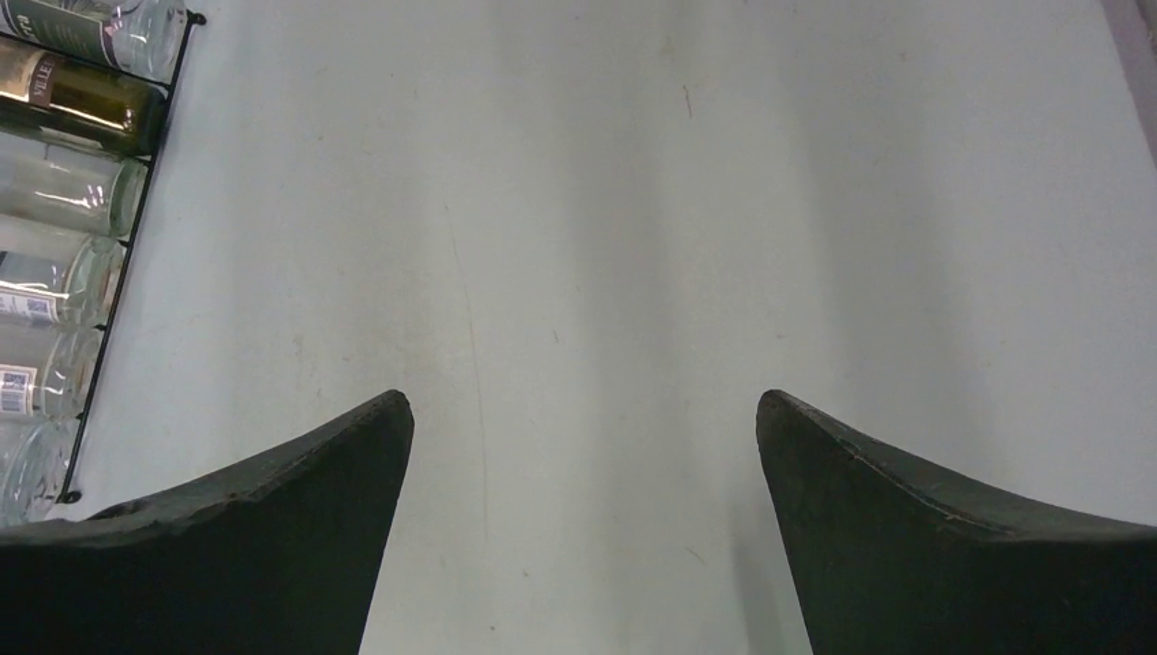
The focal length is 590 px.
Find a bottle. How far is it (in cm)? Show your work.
Location: (57, 262)
Edge pixels: (42, 321), (63, 228)
Span in the image = sqrt((63 - 42)^2 + (321 - 228)^2) = 95 px
True span ≈ 8.6 cm
Depth = focal length * true span / span in the image = 590 * 8.6 / 95 = 53.4 cm
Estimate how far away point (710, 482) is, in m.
0.372
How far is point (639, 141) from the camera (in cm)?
42.8
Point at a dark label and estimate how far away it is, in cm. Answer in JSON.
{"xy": [66, 30], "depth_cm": 52.5}
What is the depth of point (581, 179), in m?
0.438
